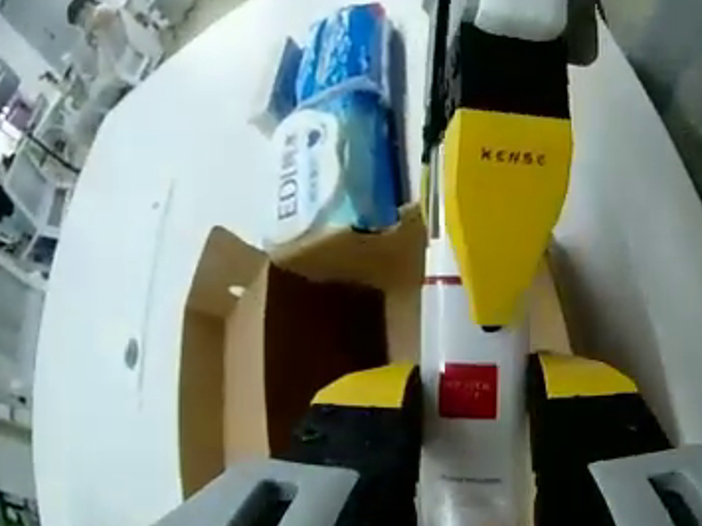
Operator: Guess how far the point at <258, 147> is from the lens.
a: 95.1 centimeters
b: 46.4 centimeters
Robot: b
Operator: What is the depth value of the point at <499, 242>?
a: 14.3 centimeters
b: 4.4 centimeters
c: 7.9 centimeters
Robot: c
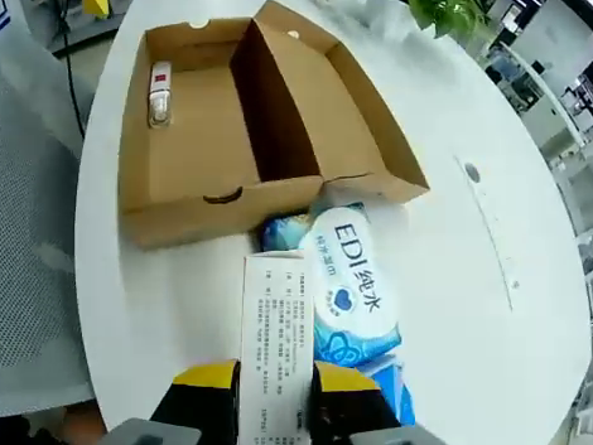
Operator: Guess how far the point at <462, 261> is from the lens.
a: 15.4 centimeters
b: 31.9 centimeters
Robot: b
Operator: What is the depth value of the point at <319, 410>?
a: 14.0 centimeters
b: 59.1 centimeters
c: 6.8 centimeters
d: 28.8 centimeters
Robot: c
